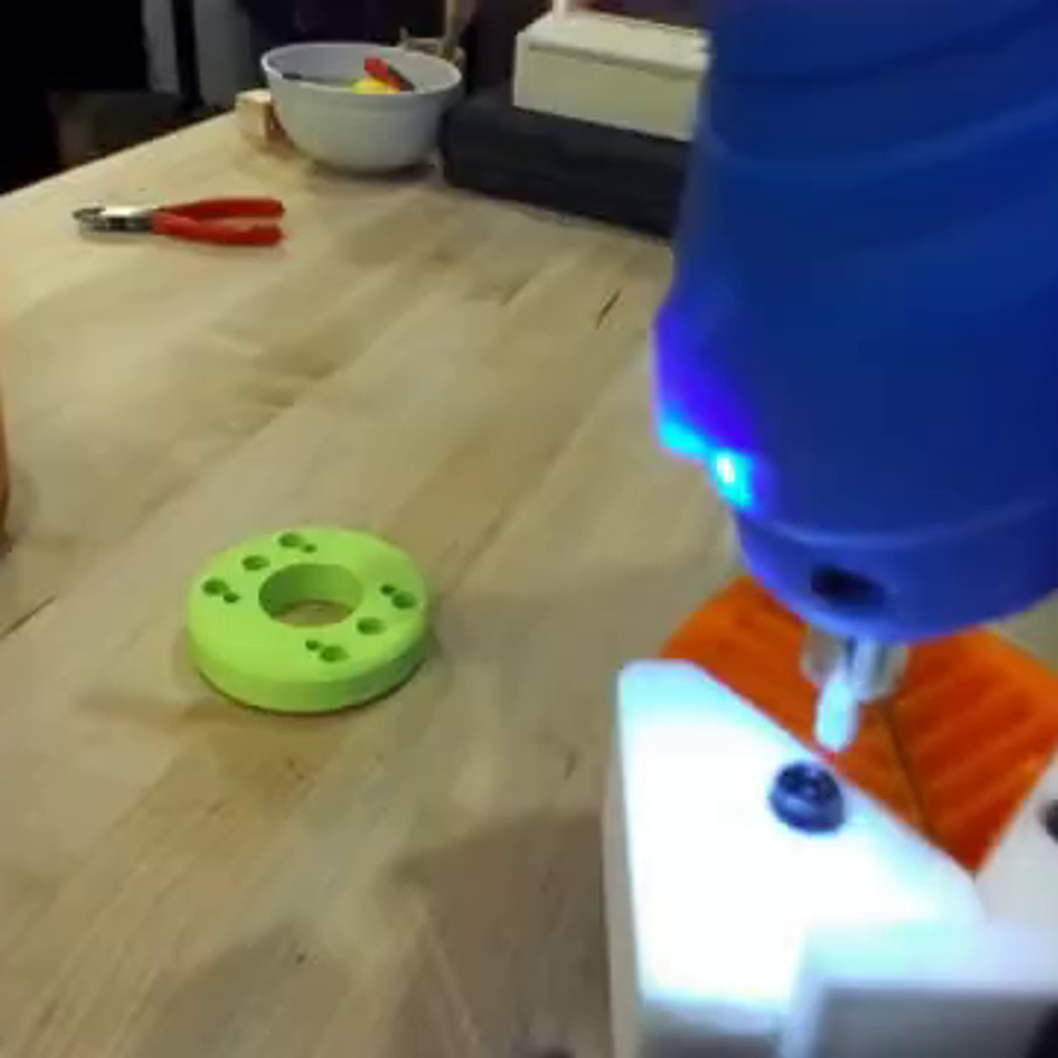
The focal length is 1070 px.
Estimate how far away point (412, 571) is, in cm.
41.3
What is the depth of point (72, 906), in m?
0.306
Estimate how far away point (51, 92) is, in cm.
250.5
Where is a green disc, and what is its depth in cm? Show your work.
Location: (304, 615)
Opposite edges: (189, 620), (424, 620)
Apparent size = 424 - 189 = 235 px
Real size ~ 8.3 cm
Distance from the camera = focal length * real size / apparent size = 1070 * 8.3 / 235 = 37.8 cm
